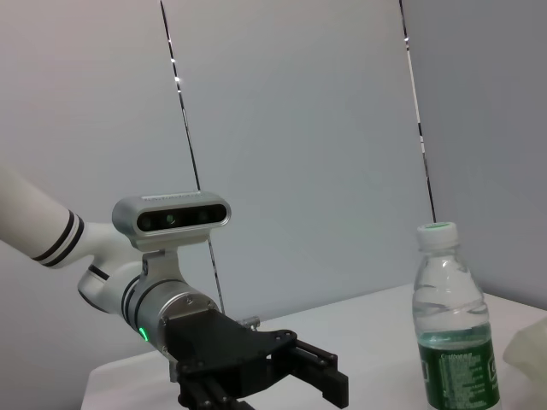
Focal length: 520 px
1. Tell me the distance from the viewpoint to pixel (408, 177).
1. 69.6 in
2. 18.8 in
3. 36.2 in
3
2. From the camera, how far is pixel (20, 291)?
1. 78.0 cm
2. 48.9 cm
1
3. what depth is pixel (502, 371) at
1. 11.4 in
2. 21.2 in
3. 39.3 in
2
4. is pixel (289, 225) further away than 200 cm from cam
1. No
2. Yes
1
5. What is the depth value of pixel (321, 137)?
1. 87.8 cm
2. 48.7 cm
1
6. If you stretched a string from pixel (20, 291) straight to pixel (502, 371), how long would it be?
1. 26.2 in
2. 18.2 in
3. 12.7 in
1
